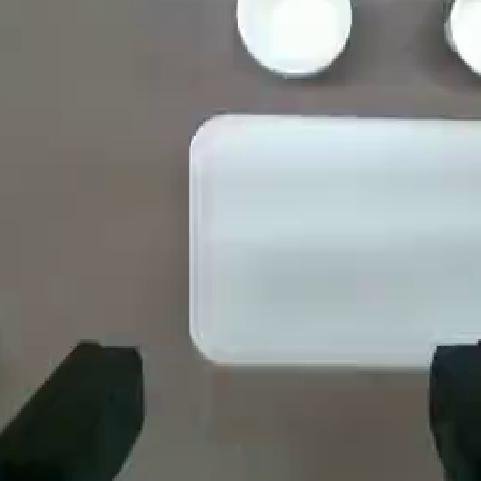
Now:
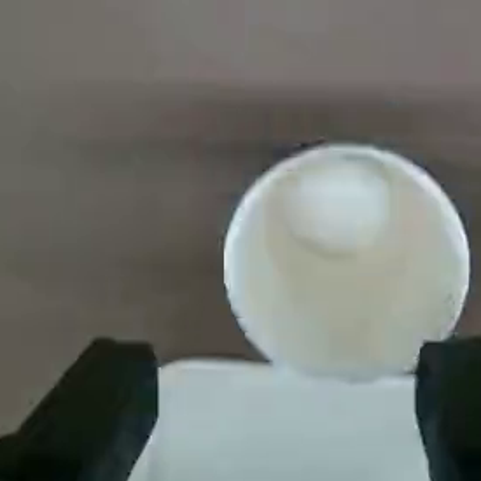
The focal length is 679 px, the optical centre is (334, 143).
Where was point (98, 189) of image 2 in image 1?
[170, 25]
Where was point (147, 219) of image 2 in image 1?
[198, 40]
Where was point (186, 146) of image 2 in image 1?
out of view
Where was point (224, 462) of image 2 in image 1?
[248, 178]
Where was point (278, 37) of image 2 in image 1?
out of view
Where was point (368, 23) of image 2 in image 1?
out of view
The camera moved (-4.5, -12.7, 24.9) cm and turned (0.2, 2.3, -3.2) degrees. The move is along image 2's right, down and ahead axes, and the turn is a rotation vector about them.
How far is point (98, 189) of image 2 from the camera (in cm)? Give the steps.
Same point in image 1: (170, 25)
Lens distortion: small
Corrected for the turn = (170, 25) rotated by (-0.2, -2.3, 3.2) degrees = (148, 16)
Shift in y = 16 − 189 = -173 px
Pixels from centre = 16 − 143 = -127 px
Depth = (focal length × move down − pixels from centre × move ahead) / shift = (679 × (-12.7) − (-127) × 24.9) / (-173) = (-8623.3 − (-3162.3)) / (-173) = -5461 / (-173) = 31.6 cm
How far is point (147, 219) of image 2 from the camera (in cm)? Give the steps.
Same point in image 1: (198, 40)
Lens distortion: small
Corrected for the turn = (198, 40) rotated by (-0.2, -2.3, 3.2) degrees = (175, 33)
Shift in y = 33 − 219 = -186 px
Pixels from centre = 33 − 143 = -110 px
Depth = (focal length × move down − pixels from centre × move ahead) / shift = (679 × (-12.7) − (-110) × 24.9) / (-186) = (-8623.3 − (-2739)) / (-186) = -5884.3 / (-186) = 31.6 cm
